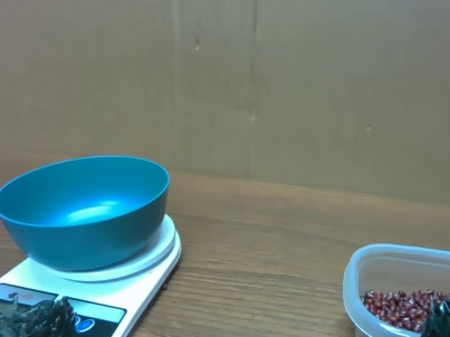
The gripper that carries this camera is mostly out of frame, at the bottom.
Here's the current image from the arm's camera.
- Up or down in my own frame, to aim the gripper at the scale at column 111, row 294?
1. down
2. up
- 1. down
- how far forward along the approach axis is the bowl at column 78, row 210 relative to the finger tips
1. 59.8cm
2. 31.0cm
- 2. 31.0cm
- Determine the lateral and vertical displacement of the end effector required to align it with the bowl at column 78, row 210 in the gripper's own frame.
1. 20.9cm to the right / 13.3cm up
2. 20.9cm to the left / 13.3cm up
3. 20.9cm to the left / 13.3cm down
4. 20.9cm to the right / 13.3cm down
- 3. 20.9cm to the left / 13.3cm down
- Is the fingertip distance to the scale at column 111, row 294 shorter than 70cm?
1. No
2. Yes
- 2. Yes
